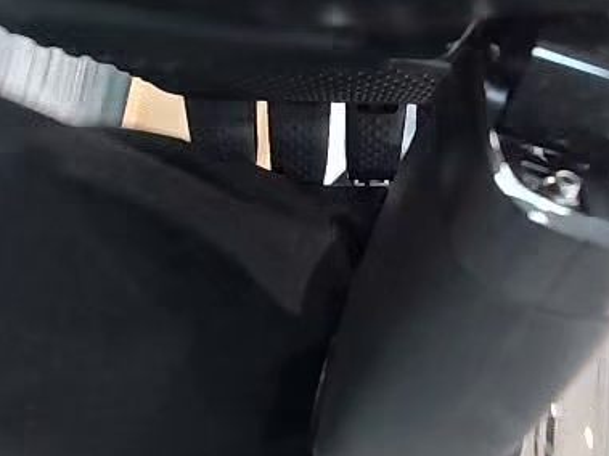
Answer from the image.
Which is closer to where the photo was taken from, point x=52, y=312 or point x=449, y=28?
Point x=449, y=28.
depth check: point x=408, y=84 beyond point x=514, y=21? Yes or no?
Yes.
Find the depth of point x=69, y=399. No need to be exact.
~99 mm.
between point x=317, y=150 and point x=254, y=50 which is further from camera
Point x=317, y=150.
